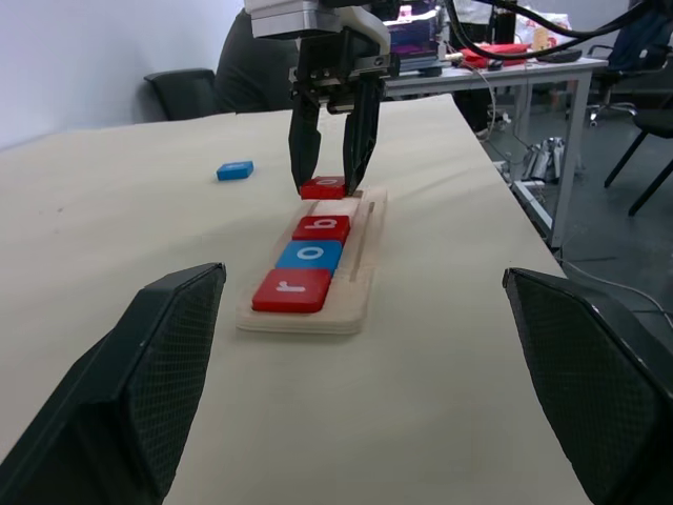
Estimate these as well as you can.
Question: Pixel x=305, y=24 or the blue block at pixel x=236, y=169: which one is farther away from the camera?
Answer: The blue block at pixel x=236, y=169 lies farther out.

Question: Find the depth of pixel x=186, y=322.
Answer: The camera is 77 millimeters from pixel x=186, y=322.

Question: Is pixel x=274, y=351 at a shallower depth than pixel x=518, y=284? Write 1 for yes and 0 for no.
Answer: 0

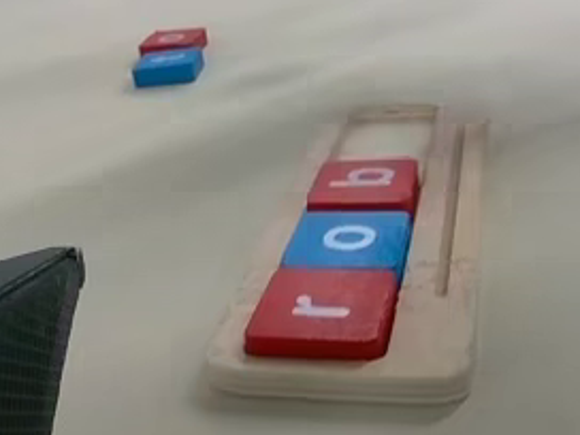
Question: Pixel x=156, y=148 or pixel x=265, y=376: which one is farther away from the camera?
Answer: Pixel x=156, y=148 lies farther out.

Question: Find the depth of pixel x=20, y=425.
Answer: The camera is 82 millimeters from pixel x=20, y=425.

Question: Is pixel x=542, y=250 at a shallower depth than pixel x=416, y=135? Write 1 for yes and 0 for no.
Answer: 1

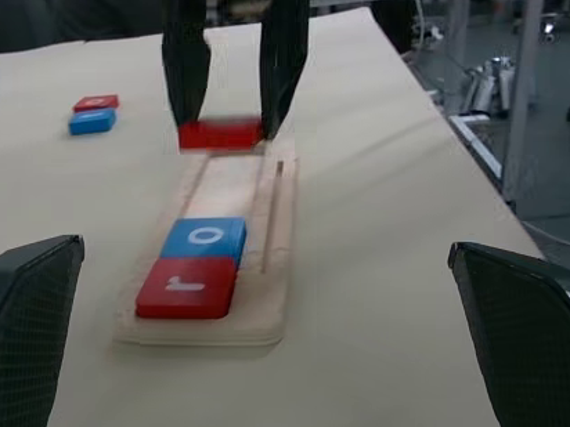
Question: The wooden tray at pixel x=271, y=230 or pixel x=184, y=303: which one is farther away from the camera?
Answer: The wooden tray at pixel x=271, y=230 lies farther out.

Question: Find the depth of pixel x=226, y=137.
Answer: The camera is 216 millimeters from pixel x=226, y=137.

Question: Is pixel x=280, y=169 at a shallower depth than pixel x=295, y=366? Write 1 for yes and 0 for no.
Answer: 0

